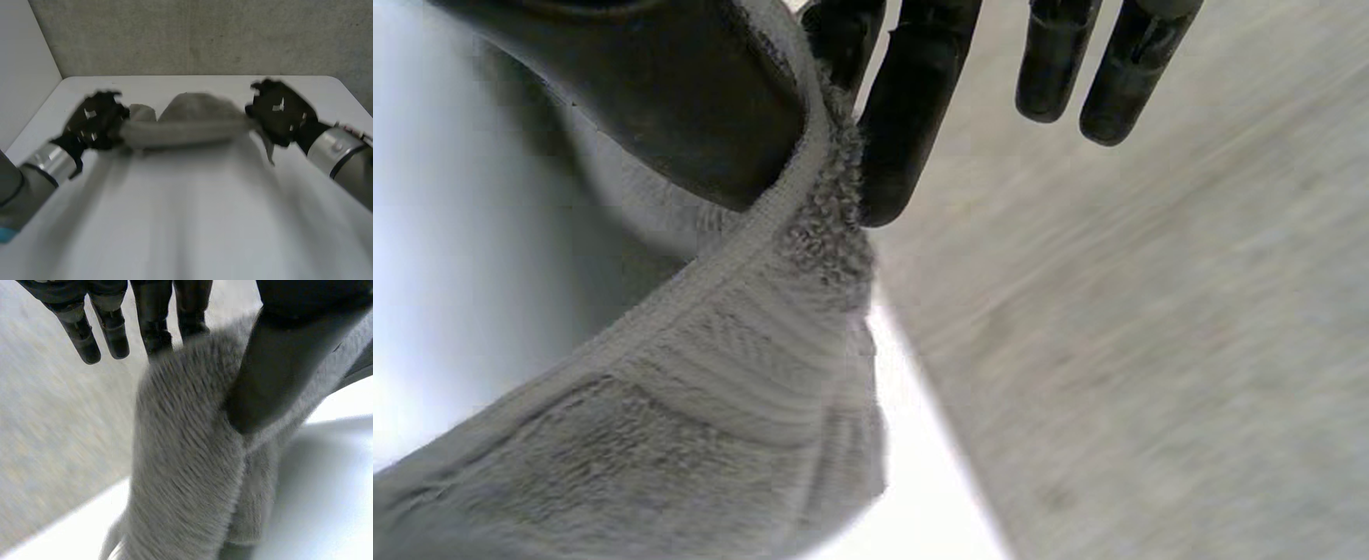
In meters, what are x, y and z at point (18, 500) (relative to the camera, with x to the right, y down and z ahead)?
(-0.386, 0.181, 0.520)

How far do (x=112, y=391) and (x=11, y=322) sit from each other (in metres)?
0.27

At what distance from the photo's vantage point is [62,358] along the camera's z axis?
1.910ft

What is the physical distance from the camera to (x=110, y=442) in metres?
0.63

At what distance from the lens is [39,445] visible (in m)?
0.55

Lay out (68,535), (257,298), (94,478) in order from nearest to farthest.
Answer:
(68,535) → (94,478) → (257,298)

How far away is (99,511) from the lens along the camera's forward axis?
0.51 metres

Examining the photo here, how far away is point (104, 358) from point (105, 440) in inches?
9.03

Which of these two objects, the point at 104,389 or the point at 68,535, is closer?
the point at 68,535

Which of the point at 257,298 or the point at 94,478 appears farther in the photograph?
the point at 257,298

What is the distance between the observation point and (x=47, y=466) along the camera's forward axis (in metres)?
0.55

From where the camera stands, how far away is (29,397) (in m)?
0.54

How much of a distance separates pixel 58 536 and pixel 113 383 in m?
0.39

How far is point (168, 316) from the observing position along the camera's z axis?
748 mm

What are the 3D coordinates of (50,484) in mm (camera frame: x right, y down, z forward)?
(-332, 153, 554)

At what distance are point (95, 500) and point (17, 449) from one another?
21.9cm

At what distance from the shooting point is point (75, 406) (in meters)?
0.59

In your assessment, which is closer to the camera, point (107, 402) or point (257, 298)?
point (107, 402)

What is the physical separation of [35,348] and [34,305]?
0.11m

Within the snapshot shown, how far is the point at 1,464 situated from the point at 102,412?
0.816ft

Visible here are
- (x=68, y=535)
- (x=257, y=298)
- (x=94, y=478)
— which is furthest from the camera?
(x=257, y=298)

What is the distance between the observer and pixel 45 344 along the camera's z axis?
22.24 inches

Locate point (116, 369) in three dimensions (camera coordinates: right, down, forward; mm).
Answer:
(-201, -150, 653)
